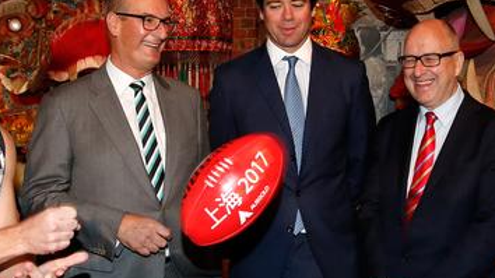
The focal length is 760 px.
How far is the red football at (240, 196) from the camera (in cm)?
196.2
